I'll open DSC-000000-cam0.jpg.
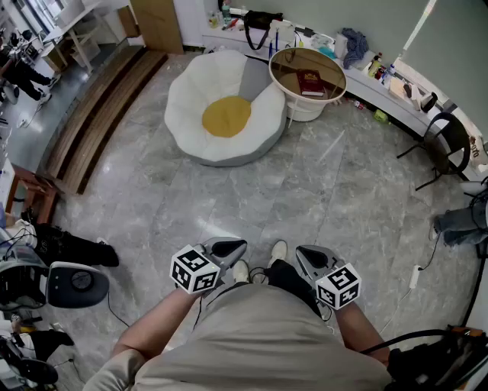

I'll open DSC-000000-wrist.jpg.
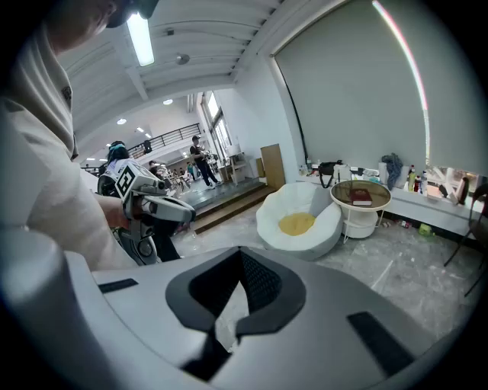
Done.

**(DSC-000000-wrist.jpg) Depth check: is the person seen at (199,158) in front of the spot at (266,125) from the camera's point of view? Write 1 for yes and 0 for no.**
0

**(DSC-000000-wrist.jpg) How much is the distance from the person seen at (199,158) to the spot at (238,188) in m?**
1.48 m.

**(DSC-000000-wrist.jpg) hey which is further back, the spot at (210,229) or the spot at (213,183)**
The spot at (213,183).

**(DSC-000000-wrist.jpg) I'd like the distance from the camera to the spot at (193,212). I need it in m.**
0.21 m.

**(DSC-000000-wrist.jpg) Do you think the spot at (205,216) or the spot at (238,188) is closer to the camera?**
The spot at (205,216).

